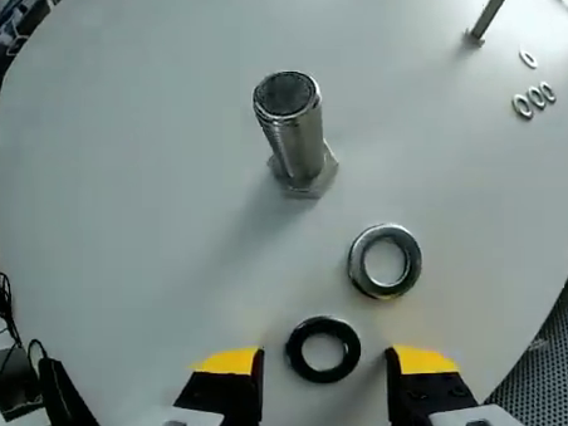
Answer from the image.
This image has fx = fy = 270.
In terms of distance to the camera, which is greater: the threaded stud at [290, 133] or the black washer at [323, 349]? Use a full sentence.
Given the threaded stud at [290, 133] and the black washer at [323, 349], the farther one from the lens is the black washer.

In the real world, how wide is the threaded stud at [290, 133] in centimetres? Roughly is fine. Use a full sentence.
The true width of the threaded stud at [290, 133] is 2 cm.

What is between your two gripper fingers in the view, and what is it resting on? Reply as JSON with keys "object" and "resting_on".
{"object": "dark ring", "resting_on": "pale round tabletop"}

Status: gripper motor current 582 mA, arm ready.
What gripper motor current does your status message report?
582 mA

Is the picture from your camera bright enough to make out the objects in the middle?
Yes, the light is soft but the objects in the middle are clear enough to make out.

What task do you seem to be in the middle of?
I seem to be lining up my gripper to pick up a ring, perhaps to put it on a bolt.

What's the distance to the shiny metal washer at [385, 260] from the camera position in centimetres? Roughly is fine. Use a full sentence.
The distance between the lens and the shiny metal washer at [385, 260] is 13 cm.

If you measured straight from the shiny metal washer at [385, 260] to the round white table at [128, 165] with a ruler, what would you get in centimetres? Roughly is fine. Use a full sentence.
Between the shiny metal washer at [385, 260] and the round white table at [128, 165], the distance is 17 cm.

